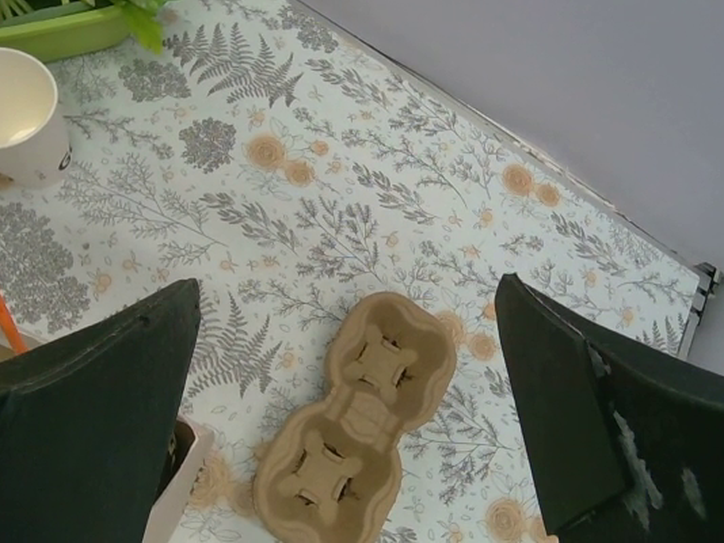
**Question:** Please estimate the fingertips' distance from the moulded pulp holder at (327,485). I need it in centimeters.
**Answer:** 35.9

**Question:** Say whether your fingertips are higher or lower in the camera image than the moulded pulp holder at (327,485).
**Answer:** higher

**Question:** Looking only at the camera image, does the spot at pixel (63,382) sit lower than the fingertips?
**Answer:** yes

